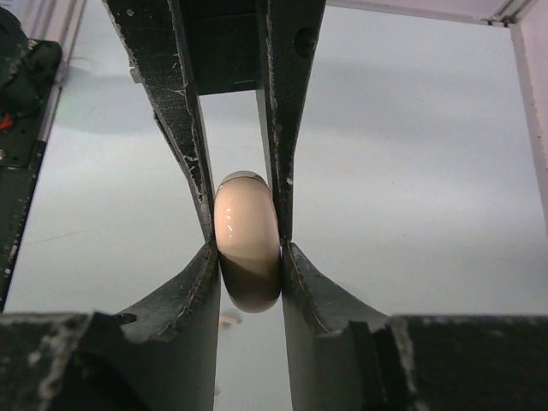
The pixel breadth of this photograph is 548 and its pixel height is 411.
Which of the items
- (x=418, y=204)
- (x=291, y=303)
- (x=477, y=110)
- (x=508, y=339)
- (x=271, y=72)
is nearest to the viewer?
(x=508, y=339)

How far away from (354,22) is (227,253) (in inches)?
23.53

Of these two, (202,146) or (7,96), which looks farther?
(7,96)

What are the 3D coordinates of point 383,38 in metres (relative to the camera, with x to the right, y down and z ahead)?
(0.177, -0.271, 0.609)

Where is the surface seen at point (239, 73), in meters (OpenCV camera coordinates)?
(-0.016, -0.061, 0.168)

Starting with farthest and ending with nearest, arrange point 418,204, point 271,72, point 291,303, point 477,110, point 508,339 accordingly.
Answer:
point 477,110 → point 418,204 → point 271,72 → point 291,303 → point 508,339

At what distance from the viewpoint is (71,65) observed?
52.0 centimetres

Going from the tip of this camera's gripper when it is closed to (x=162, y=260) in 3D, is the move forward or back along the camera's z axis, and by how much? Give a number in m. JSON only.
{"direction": "forward", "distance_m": 0.304}

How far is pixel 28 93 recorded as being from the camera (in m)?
0.46

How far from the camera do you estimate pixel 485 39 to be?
63.9 centimetres

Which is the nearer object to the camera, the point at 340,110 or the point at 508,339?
the point at 508,339

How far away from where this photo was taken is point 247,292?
0.13 metres

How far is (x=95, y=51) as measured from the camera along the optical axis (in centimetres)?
53.2

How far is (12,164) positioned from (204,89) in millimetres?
414

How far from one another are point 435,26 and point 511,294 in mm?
442

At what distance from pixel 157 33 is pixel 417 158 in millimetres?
498

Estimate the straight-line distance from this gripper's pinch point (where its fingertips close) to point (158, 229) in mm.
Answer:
345

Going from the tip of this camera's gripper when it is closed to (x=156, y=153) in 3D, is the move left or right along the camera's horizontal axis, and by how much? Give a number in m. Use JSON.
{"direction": "left", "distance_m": 0.153}

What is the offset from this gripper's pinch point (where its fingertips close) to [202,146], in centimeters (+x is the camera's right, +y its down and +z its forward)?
(-1.8, -3.9, -1.5)

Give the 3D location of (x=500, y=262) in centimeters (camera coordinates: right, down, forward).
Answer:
(30.7, 7.8, 51.5)

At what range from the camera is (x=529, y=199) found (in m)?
0.55

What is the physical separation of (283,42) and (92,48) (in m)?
0.53

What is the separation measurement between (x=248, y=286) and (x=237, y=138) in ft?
1.35

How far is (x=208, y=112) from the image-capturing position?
525 millimetres

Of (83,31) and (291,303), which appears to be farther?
(83,31)

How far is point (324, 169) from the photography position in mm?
521

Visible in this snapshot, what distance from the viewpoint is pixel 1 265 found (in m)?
0.42
